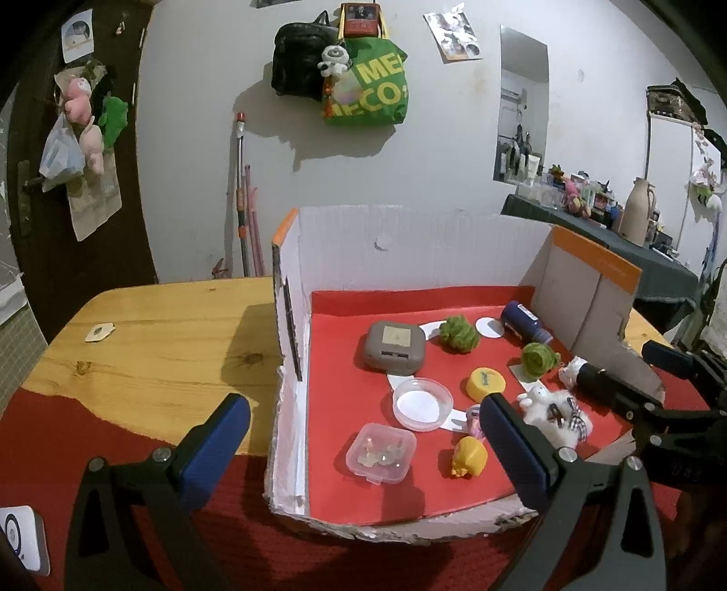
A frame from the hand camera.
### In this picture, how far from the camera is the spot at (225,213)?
1.128m

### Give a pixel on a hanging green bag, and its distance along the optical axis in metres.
(366,87), 0.742m

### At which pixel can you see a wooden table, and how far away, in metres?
(150,346), 0.234m

